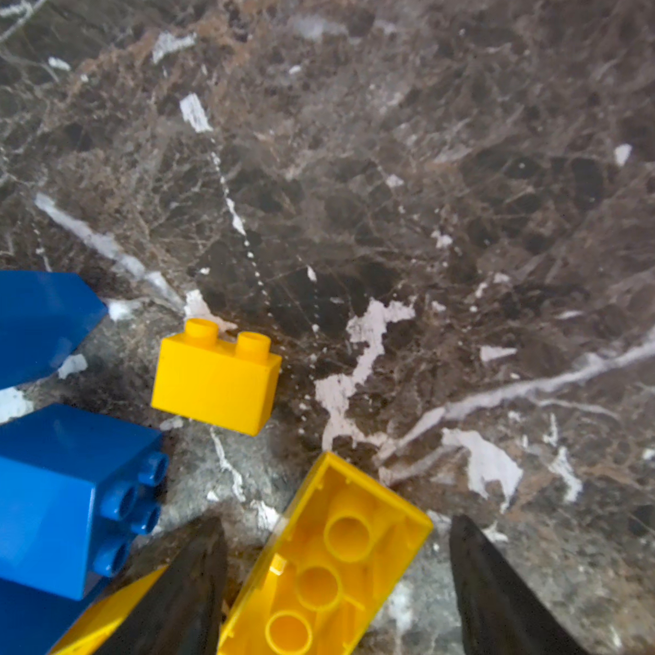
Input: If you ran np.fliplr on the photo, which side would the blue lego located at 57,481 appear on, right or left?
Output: Right.
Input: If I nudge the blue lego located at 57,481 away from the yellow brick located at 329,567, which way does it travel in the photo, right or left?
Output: Left.
